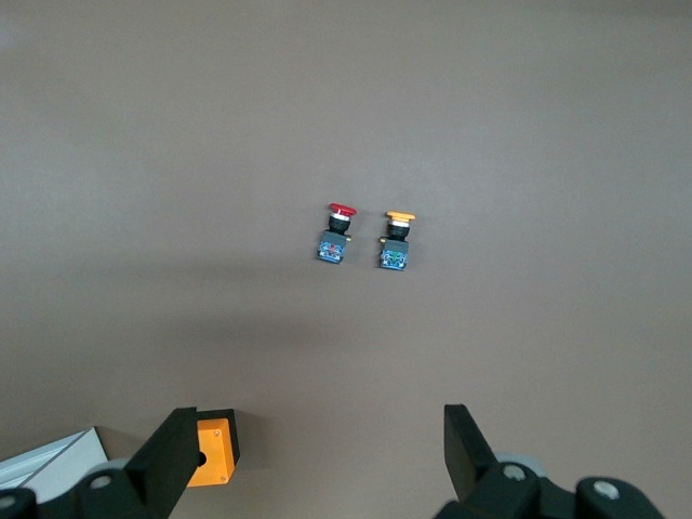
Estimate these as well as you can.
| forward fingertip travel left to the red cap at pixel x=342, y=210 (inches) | 16 |
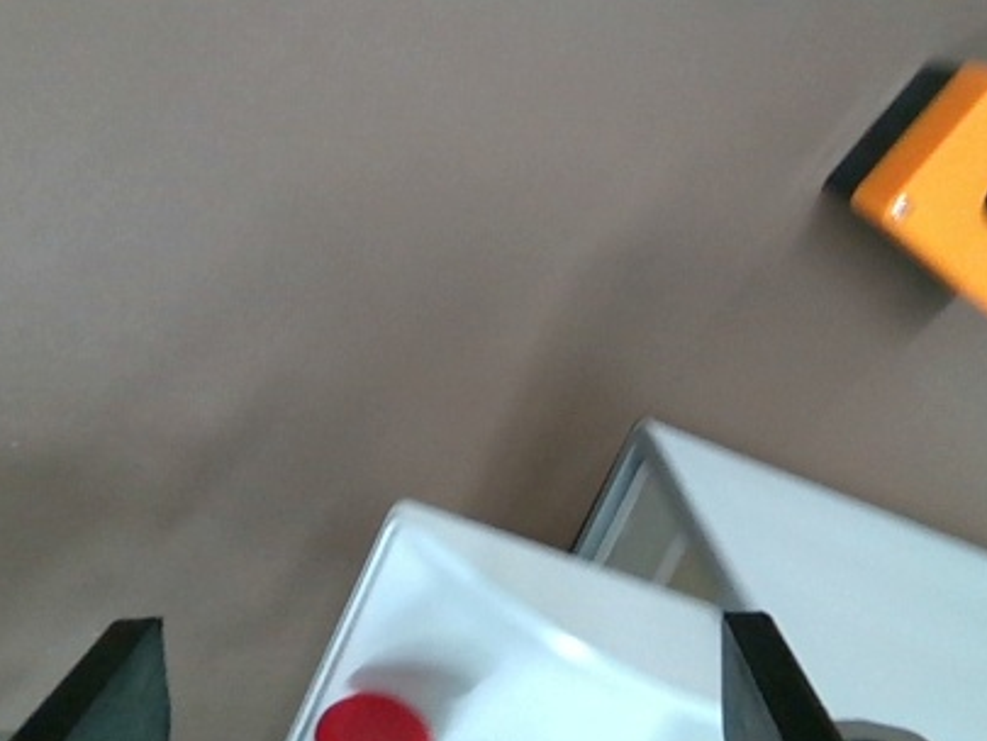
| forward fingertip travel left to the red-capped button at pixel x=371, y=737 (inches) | 5 |
